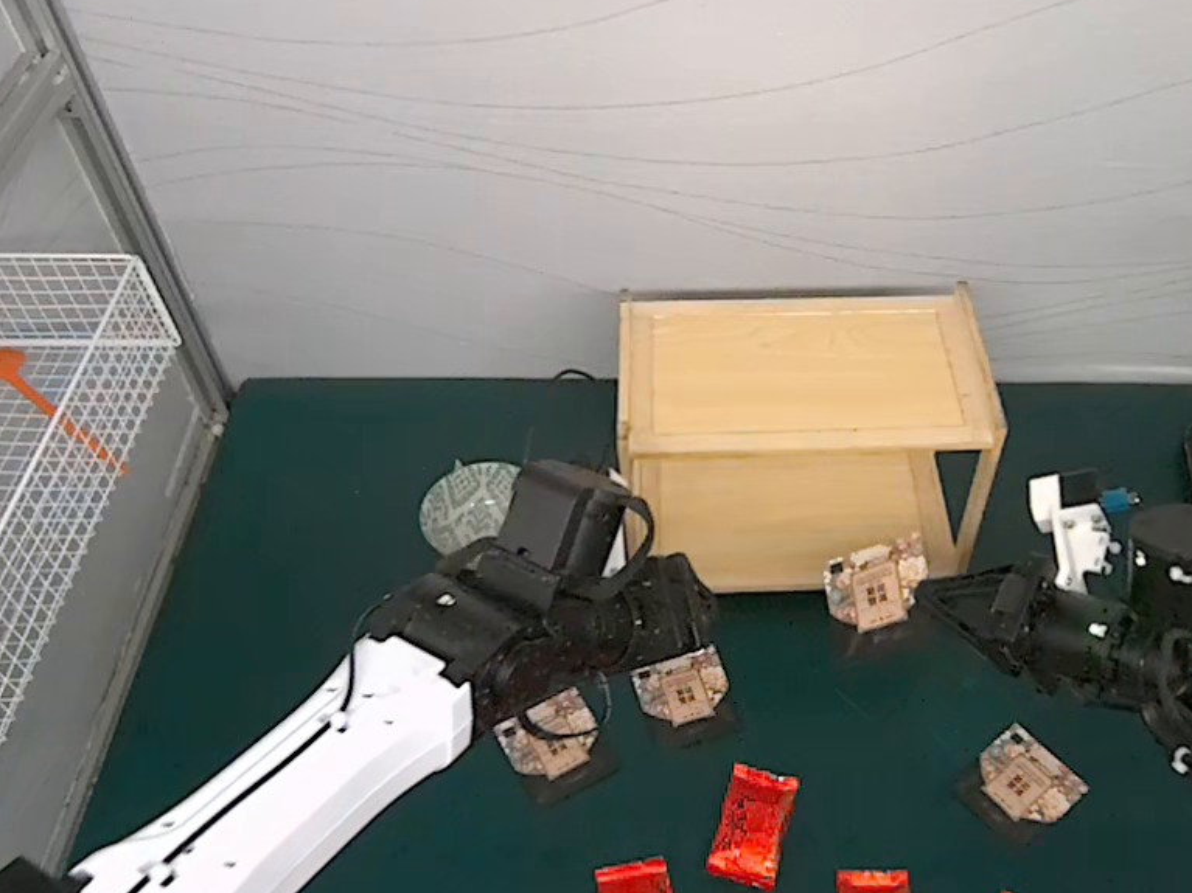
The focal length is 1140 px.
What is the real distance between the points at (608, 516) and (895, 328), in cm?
44.2
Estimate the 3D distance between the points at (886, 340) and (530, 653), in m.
0.520
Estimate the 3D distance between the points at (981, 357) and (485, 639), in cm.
54.2
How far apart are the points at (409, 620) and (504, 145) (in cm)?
60.7
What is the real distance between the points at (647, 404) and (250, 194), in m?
0.452
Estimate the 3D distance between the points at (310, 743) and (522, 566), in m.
0.158
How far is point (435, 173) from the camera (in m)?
1.068
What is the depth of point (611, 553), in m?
0.655
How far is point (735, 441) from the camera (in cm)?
90.8
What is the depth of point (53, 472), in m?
0.670
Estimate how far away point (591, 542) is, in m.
0.644
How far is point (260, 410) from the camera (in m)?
1.238
